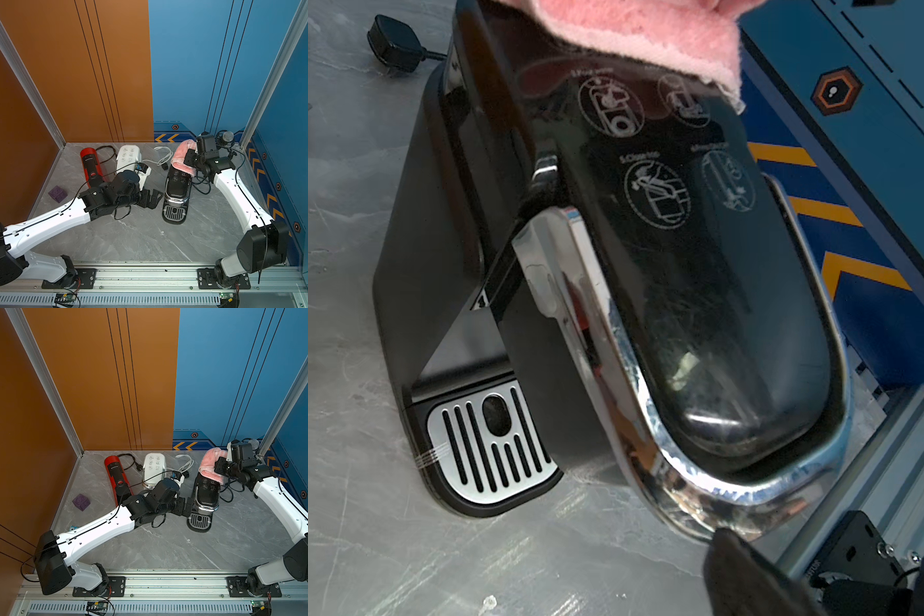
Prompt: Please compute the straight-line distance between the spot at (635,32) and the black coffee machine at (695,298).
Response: Close to 0.086 m.

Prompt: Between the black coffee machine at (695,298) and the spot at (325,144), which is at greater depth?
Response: the spot at (325,144)

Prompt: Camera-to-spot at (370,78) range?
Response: 0.370 m, roughly.

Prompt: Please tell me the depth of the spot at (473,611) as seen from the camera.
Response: Roughly 0.276 m from the viewpoint.

